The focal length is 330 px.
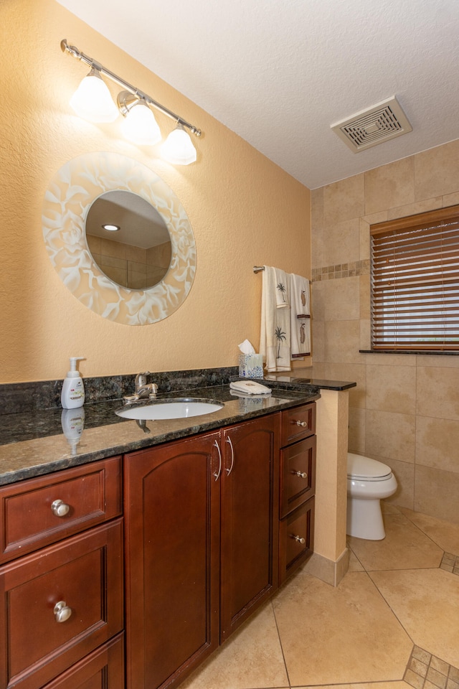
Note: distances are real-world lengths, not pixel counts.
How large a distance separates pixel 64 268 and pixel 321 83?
1.53m

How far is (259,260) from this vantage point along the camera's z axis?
2158 millimetres

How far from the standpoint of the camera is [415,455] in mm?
2217

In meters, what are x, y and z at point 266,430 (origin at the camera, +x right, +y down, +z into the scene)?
(0.14, 0.33, 1.28)

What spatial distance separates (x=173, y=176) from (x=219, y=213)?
35 cm

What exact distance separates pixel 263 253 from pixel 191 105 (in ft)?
2.99

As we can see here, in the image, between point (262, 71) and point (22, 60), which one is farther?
point (262, 71)

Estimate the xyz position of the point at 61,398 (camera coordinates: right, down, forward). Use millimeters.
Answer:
(-606, 195, 1185)

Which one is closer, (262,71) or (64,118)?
(64,118)

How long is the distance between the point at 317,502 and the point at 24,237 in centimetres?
170

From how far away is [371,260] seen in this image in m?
2.42

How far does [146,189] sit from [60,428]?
1.11 meters

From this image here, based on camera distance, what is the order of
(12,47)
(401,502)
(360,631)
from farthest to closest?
(401,502) > (360,631) > (12,47)

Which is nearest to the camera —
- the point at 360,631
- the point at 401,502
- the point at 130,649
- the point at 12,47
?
the point at 130,649

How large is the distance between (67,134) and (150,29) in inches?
22.9

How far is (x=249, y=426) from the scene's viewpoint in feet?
3.92

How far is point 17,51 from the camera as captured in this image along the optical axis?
3.64 feet

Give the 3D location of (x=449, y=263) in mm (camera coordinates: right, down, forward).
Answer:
(1408, -517, 2105)

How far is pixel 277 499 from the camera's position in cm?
135

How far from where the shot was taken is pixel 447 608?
142 centimetres

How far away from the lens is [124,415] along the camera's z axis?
4.09 ft

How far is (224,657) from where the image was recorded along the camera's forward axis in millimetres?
1188
